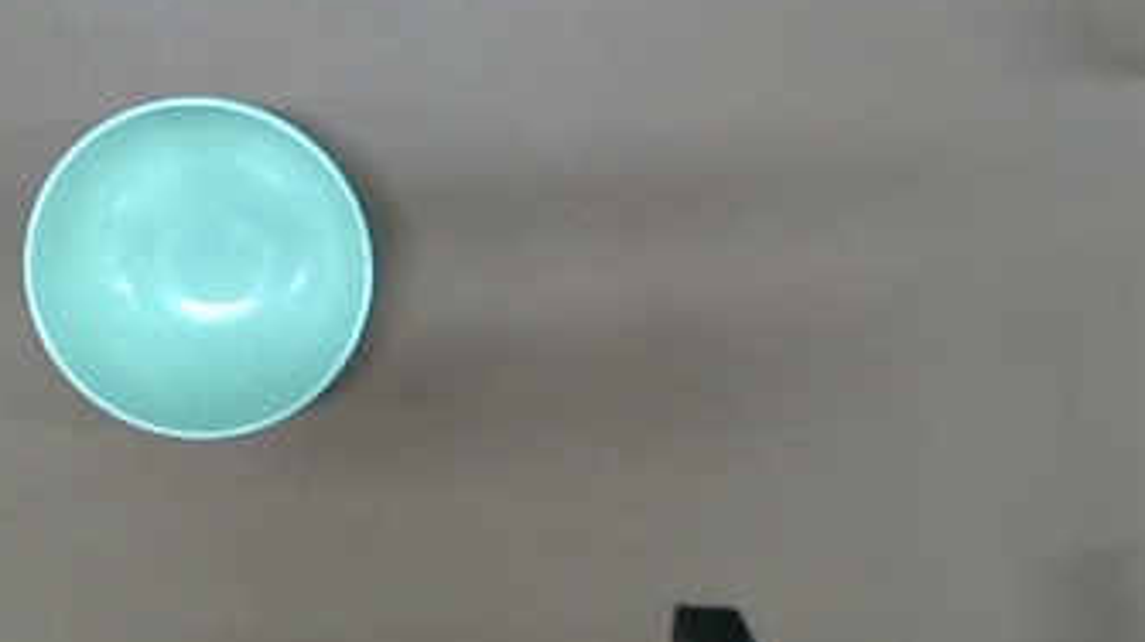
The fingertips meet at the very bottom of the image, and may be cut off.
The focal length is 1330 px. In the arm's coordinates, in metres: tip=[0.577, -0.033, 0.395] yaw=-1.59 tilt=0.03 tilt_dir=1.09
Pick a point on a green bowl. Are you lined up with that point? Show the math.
Green bowl: pixel (193, 247)
Going straight down, the gripper lands at: (370, 194)
Offset right in the image ≈ -0.077 m
Offset up in the image ≈ -0.021 m
Image right, in the arm's axes = (cos(yaw), sin(yaw)) = (cos(-1.59), sin(-1.59)) = (-0.019, -1.000)
Image up, in the arm's axes = (-sin(yaw), cos(yaw)) = (1.000, -0.019)
Move = offset right × image right + offset up × image up = -0.077 × (-0.019, -1.000) + (-0.021) × (1.000, -0.019) = (-0.020, 0.077) m
New position = tip + move = (0.577, -0.033) + (-0.020, 0.077) = (0.557, 0.044) m
Distance to move = √((-0.020)² + 0.077²) = 0.080 m
Lined up (within 0.02 m)? 0.080 ≥ 0.02, so no
